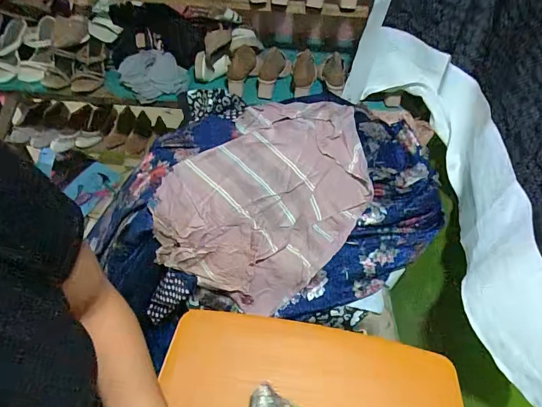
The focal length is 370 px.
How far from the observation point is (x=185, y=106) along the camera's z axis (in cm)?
117.2

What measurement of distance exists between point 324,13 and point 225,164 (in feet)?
2.10

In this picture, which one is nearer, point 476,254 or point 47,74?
point 476,254

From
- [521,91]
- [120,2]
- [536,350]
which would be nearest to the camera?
[536,350]

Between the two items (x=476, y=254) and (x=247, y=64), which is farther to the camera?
(x=247, y=64)

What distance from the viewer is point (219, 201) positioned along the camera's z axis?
780 mm

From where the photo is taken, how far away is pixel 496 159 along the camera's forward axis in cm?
82.8

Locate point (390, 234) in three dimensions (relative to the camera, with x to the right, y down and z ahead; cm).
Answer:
(27.3, 7.1, 83.6)

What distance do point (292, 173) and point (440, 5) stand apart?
67.1 cm

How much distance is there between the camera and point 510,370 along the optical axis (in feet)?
2.23

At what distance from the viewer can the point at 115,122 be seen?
1.66 metres

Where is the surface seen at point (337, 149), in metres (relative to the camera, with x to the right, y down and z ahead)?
(0.151, -0.122, 0.825)

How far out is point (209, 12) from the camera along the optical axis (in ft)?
4.20

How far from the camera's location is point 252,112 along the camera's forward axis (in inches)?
39.15

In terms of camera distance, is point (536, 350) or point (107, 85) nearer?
point (536, 350)

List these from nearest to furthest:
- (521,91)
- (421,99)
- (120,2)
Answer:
(521,91) → (421,99) → (120,2)

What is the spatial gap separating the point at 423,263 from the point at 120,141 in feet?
4.55

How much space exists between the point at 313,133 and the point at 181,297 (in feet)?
1.57

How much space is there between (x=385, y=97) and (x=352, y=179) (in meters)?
0.50

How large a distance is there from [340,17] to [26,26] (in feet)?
3.37

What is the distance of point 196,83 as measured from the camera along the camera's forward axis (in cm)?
119.9

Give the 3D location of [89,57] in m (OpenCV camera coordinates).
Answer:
(-0.587, -0.472, 1.181)

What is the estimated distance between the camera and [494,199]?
2.603ft
